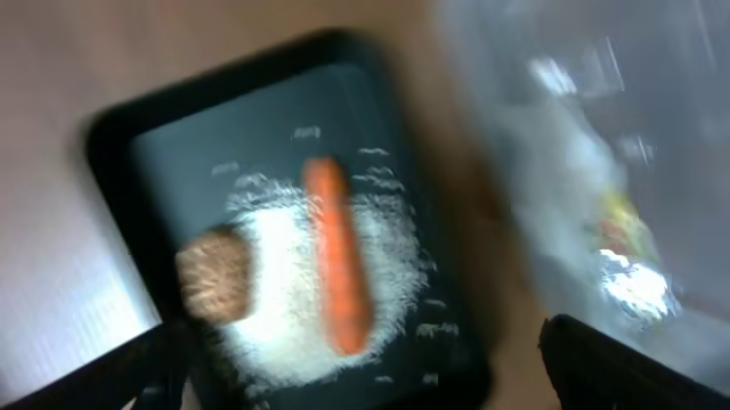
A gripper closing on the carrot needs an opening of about 0.030 meters.
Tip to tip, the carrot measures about 0.134 meters.
